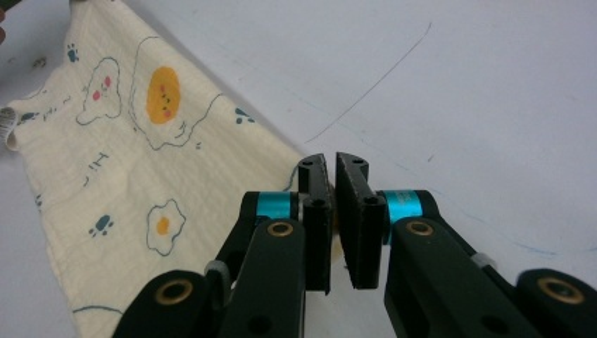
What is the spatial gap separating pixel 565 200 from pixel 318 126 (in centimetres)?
11.9

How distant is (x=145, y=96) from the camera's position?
21.2cm

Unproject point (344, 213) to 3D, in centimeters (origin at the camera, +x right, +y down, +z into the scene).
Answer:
(1.4, 1.3, 9.1)

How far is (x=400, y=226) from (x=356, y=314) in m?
0.08

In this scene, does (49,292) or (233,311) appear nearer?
(233,311)

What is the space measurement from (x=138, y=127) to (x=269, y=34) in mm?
118

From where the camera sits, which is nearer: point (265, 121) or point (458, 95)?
point (458, 95)

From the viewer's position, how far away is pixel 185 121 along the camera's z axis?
0.19 metres

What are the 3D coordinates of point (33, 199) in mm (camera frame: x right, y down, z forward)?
(-186, 22, 213)

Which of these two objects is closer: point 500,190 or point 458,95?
point 500,190

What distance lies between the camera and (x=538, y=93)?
15.4 centimetres

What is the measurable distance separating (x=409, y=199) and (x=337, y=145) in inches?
3.73

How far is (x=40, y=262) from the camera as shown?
184 millimetres

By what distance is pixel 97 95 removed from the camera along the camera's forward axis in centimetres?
24.7

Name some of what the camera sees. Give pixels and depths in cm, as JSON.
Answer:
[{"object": "cloth", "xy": [141, 154], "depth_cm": 20.1}]

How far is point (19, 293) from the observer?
0.18 metres

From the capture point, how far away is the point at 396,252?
6.8 cm

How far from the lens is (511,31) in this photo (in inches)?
6.95
